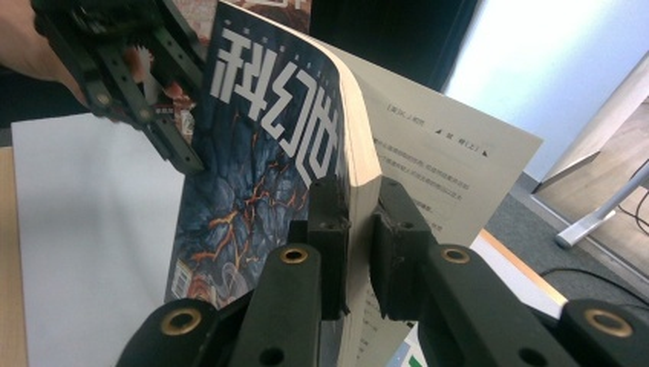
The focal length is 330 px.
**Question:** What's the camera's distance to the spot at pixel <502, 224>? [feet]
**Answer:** 5.0 ft

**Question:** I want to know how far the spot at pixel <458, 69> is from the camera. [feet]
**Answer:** 6.0 ft

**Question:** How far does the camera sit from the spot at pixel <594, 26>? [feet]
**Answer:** 4.4 ft

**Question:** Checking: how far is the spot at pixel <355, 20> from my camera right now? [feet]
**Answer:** 4.6 ft

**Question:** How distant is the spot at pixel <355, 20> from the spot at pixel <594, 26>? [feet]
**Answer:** 3.2 ft

